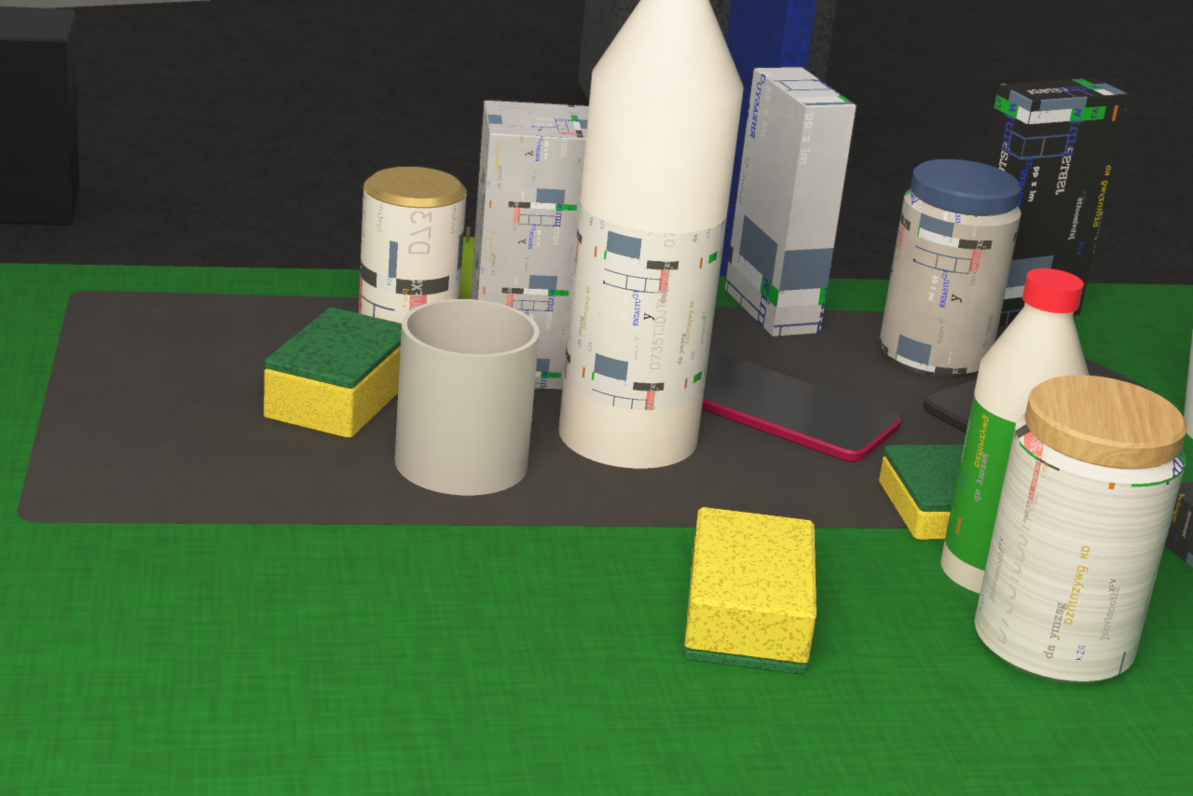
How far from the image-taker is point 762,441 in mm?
1228

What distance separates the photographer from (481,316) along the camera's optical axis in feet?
3.818

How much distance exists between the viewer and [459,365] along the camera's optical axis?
1.093m

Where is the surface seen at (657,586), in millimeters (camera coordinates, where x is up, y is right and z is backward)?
(-104, 34, -1061)

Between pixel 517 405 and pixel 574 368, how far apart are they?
0.067m

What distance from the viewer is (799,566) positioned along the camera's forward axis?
1.021 meters

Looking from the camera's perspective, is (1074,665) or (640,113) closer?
(1074,665)

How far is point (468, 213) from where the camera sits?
3.497 meters

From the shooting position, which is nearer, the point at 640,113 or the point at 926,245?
the point at 640,113

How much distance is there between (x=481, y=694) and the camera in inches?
37.60

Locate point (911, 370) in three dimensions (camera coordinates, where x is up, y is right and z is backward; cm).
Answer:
(1.9, 22.0, -134.4)

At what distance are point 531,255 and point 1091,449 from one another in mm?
410

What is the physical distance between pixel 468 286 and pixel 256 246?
202.8 cm

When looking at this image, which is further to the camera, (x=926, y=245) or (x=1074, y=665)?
(x=926, y=245)

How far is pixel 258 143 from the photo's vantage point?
373.1 centimetres

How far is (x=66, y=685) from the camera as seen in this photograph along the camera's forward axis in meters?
0.930

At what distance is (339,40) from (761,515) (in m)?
3.504

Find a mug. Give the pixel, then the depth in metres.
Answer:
[465,396], 1.102 metres
